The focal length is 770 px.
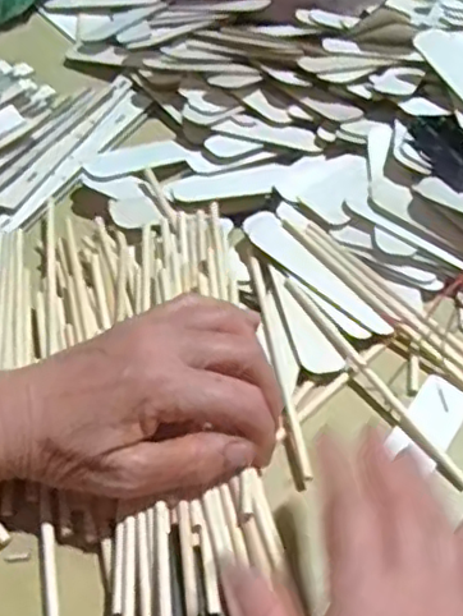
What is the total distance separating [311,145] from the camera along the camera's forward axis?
52.9 centimetres

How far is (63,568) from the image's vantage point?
1.167ft

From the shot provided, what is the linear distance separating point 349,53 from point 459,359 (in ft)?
0.898

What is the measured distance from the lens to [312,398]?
41.1 centimetres

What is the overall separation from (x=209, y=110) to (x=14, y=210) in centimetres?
15.5

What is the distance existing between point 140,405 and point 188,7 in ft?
1.400

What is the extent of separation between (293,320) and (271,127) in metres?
0.171

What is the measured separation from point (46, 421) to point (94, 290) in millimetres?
118

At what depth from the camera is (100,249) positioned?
0.462 metres

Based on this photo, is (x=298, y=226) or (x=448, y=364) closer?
(x=448, y=364)

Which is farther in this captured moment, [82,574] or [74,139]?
[74,139]

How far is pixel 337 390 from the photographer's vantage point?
1.369 ft

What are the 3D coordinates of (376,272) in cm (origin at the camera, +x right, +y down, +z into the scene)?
(8.7, -2.1, 45.6)

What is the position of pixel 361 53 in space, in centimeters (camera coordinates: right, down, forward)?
(9.9, -19.5, 57.5)

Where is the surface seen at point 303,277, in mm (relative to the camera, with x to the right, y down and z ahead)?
(43, -18, 449)

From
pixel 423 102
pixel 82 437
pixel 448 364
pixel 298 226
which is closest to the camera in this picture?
pixel 82 437

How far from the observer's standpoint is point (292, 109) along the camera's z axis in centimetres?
54.6

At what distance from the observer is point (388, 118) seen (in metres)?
0.515

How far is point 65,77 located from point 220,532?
421 mm

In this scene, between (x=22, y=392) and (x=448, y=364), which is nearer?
(x=22, y=392)

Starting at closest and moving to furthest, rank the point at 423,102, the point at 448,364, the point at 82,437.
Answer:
1. the point at 82,437
2. the point at 448,364
3. the point at 423,102

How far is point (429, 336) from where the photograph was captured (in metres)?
0.427

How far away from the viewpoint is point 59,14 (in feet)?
2.198
